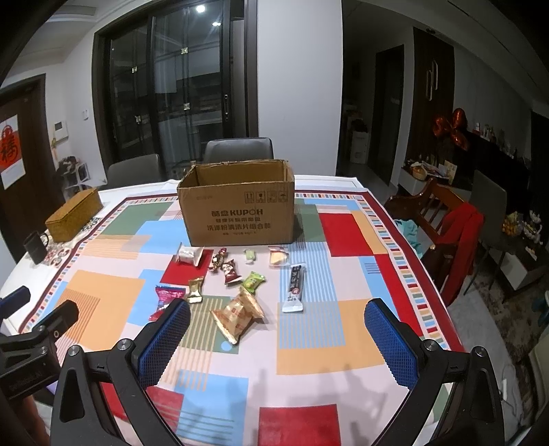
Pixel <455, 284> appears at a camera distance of 526 millimeters.
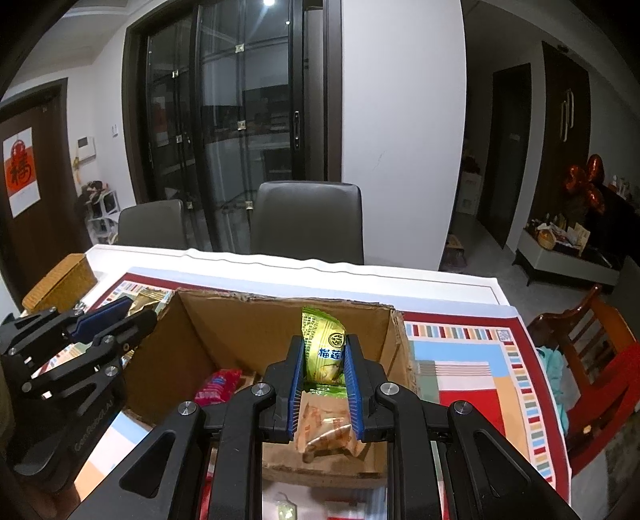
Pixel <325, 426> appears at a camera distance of 217 millimeters.
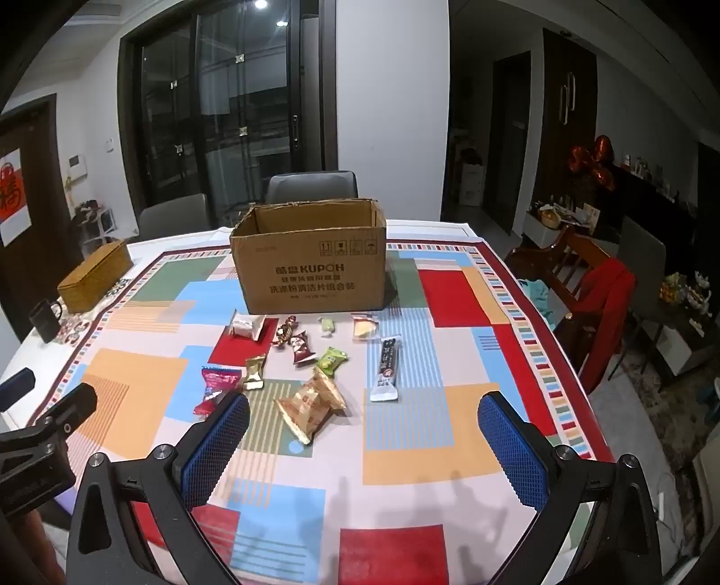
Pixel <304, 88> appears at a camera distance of 1150 millimeters.
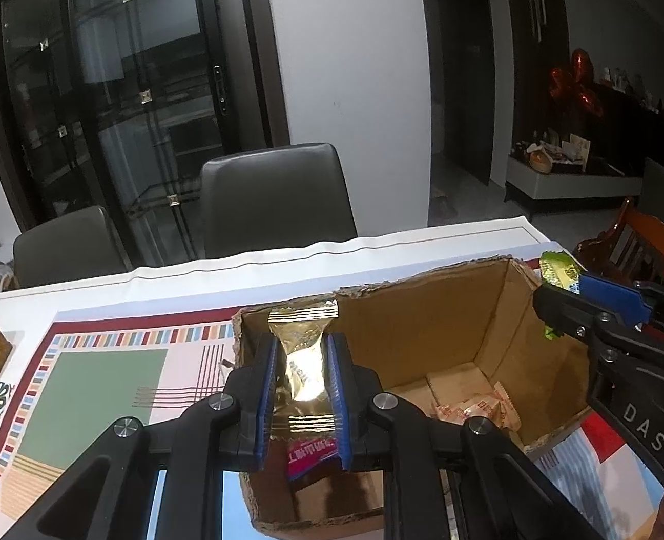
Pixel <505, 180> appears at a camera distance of 2224 millimeters.
